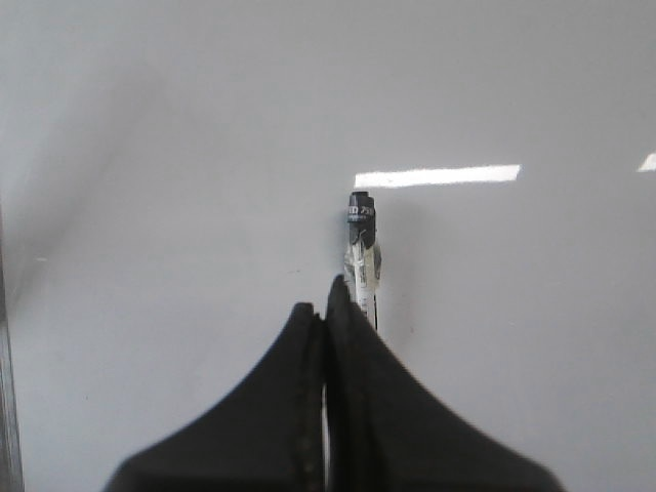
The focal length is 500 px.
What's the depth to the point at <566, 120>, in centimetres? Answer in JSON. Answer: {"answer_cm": 39.8}
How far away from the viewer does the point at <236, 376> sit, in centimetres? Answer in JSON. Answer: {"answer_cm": 40.6}
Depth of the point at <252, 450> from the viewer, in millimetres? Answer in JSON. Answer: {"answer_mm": 60}
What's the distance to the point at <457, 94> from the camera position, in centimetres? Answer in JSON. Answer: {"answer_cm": 39.8}
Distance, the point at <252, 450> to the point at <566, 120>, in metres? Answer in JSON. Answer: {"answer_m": 0.405}
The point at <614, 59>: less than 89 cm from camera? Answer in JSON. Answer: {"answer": true}
